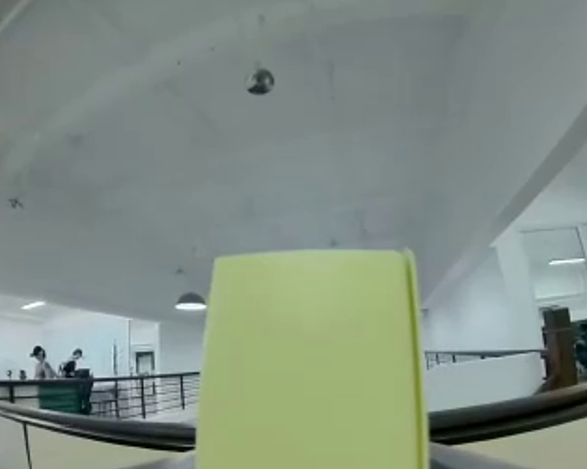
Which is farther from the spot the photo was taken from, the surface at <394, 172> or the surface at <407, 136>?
The surface at <394, 172>
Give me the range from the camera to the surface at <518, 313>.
2.32 m
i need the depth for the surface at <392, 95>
2.67 m
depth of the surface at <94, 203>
3.90 m
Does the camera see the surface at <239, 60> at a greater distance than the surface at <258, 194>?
No
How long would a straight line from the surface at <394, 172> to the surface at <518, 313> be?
2.37 m
